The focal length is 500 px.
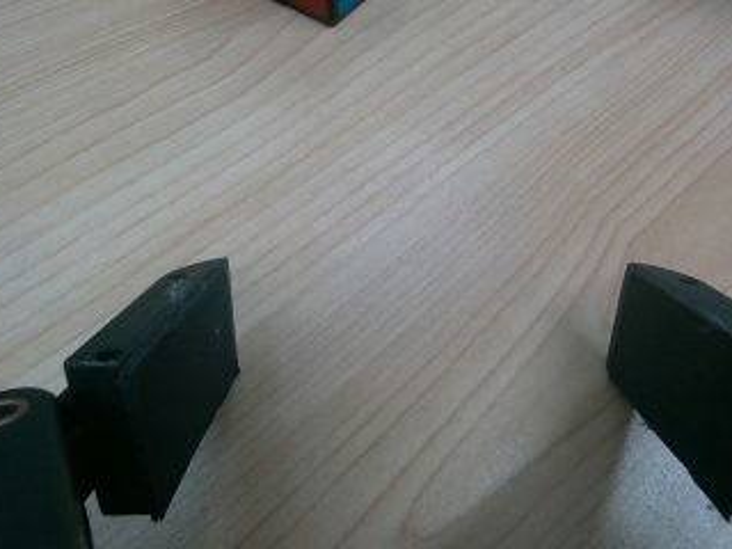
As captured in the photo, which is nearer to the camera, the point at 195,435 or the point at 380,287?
the point at 195,435

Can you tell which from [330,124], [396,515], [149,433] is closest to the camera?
[149,433]

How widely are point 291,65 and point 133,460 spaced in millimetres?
115

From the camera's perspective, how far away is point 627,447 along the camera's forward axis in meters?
0.09

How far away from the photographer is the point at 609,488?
89 mm

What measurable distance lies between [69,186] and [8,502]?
96 mm

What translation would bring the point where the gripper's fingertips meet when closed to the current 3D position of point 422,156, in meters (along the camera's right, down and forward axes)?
(0.002, -0.037, 0.013)

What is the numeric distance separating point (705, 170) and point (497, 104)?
0.181 ft

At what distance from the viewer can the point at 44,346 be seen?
0.10 meters

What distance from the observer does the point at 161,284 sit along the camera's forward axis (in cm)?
7.6

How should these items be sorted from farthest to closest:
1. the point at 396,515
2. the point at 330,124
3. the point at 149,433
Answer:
1. the point at 330,124
2. the point at 396,515
3. the point at 149,433

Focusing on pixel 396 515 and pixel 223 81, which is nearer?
pixel 396 515

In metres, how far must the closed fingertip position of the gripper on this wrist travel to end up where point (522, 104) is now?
0.07

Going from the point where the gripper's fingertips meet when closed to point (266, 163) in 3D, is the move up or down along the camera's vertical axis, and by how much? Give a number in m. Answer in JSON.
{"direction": "up", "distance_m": 0.035}

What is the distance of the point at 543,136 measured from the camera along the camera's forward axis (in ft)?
0.42

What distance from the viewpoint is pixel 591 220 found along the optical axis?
116 millimetres

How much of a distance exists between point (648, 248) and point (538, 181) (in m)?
0.03

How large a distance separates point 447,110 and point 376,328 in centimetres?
6.5

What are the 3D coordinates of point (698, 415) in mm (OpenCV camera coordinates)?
(48, 20, 69)

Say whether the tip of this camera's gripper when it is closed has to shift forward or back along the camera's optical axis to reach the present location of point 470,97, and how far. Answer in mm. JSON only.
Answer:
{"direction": "forward", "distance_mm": 22}

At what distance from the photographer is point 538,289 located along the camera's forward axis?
0.355 feet

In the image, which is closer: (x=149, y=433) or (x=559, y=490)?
(x=149, y=433)

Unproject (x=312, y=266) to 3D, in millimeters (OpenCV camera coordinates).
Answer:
(-12, -2, 112)

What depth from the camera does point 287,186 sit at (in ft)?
0.40

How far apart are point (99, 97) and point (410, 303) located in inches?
4.08

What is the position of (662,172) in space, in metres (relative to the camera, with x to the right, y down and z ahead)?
(0.075, -0.026, 0.122)

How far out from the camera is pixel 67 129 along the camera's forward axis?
0.13m
